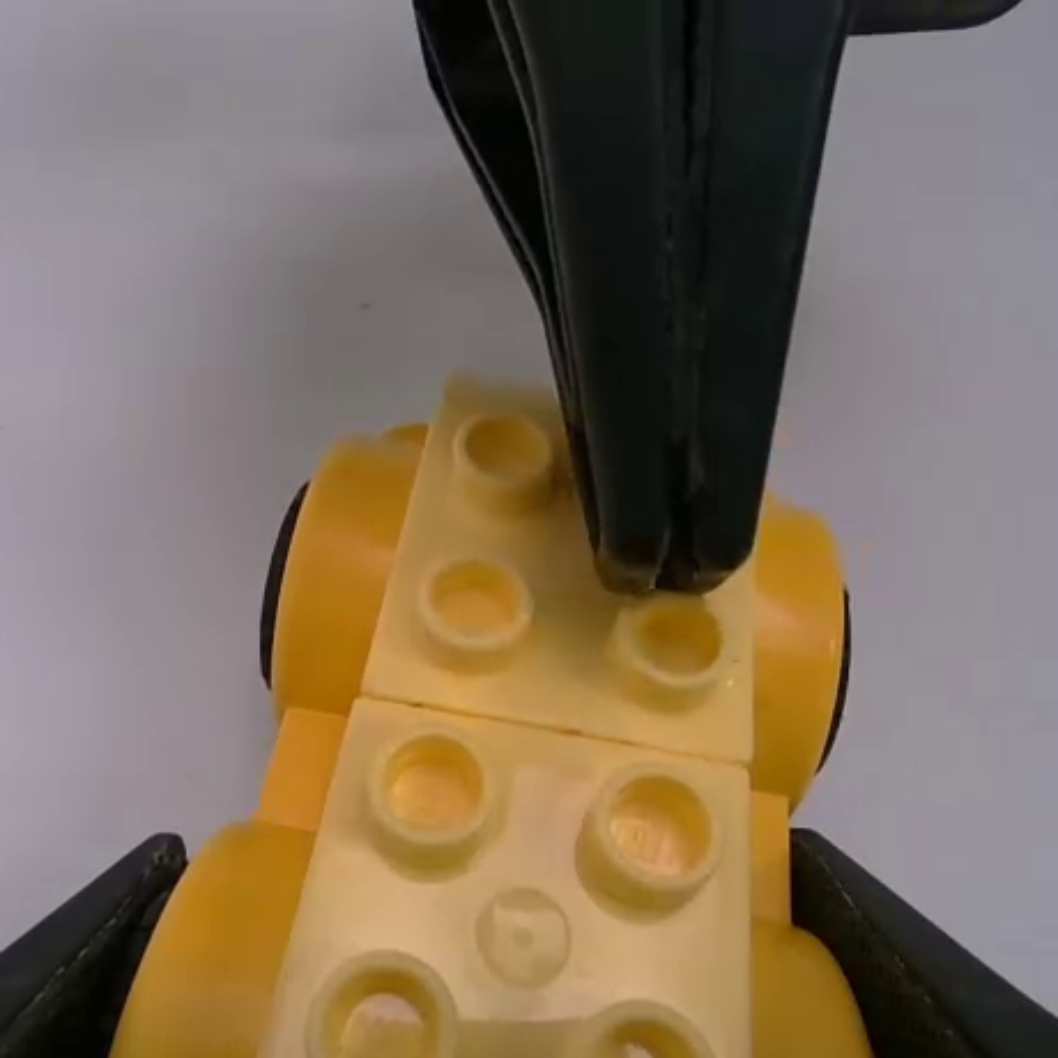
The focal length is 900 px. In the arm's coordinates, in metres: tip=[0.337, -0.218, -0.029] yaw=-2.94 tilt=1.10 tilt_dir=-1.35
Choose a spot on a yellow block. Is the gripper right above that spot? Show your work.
Yellow block: at (523, 918)
Going straight down, the gripper lands at: (468, 886)
Offset right in the picture ≈ 0.006 m
Offset up in the picture ≈ -0.011 m
Picture right, in the arm's axes = (cos(yaw), sin(yaw)) = (cos(-2.94), sin(-2.94)) = (-0.980, -0.200)
Picture up, in the arm's axes = (-sin(yaw), cos(yaw)) = (0.200, -0.980)
Move = offset right × picture right + offset up × picture up = 0.006 × (-0.980, -0.200) + (-0.011) × (0.200, -0.980) = (-0.008, 0.010) m
Target = tip + move = (0.337, -0.218) + (-0.008, 0.010) = (0.329, -0.208) m
Length of the move = √((-0.008)² + 0.010²) = 0.013 m
Lined up (within 0.02 m)? 0.013 < 0.02, so yes
